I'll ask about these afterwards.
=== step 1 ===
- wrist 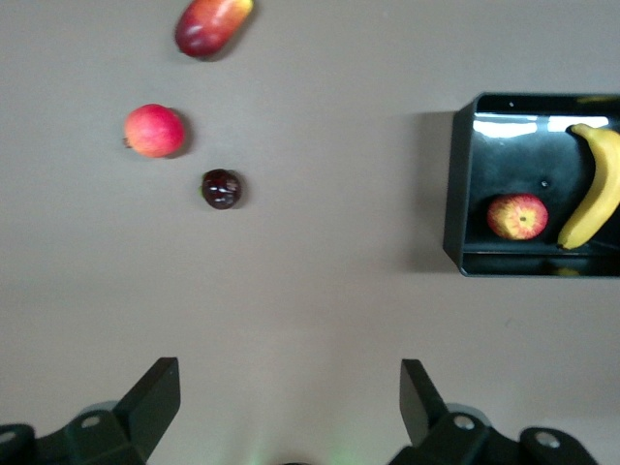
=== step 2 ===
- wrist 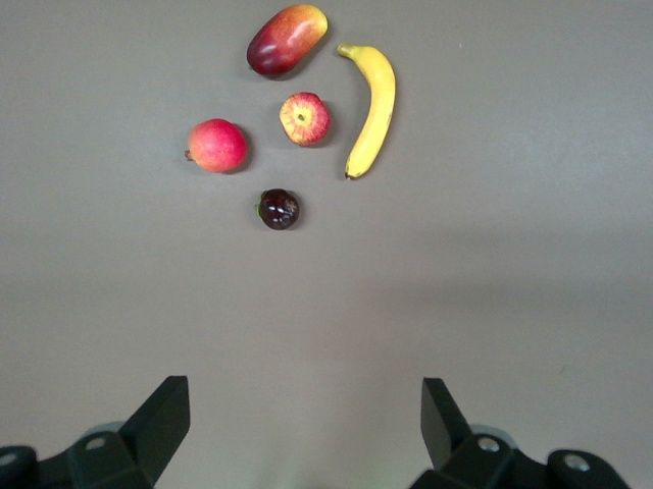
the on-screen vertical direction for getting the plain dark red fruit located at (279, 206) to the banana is up
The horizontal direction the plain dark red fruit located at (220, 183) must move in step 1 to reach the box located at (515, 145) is right.
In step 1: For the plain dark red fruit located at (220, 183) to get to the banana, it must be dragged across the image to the right.
